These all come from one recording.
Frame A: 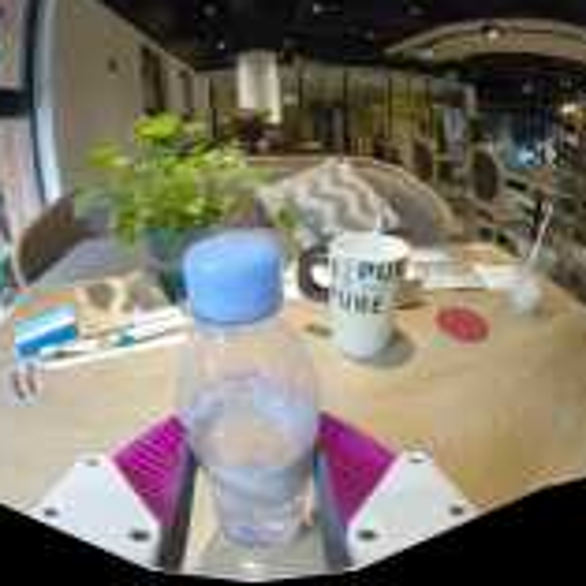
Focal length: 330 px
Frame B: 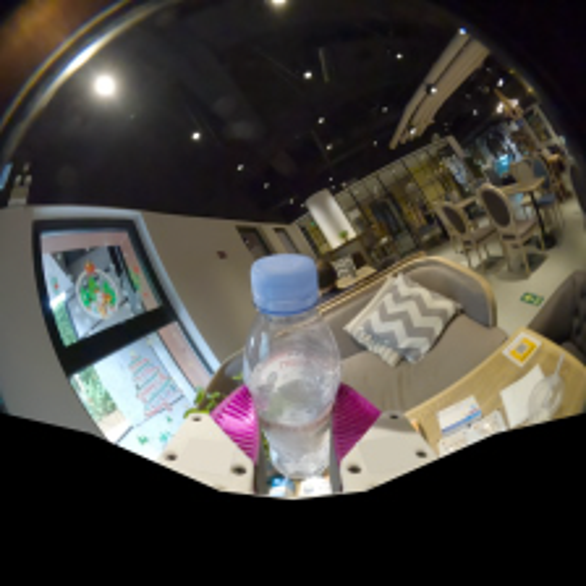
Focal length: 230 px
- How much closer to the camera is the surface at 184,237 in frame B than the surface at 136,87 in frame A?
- 0.35 m
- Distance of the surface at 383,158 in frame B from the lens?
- 4.73 m
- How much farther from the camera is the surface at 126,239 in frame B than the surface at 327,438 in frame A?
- 1.43 m
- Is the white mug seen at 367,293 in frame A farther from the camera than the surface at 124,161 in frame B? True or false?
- false
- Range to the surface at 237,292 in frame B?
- 2.69 m
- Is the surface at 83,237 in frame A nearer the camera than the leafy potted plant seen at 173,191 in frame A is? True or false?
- false
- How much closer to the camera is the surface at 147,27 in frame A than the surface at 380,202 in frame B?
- 2.70 m
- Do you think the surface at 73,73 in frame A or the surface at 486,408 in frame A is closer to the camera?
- the surface at 486,408 in frame A
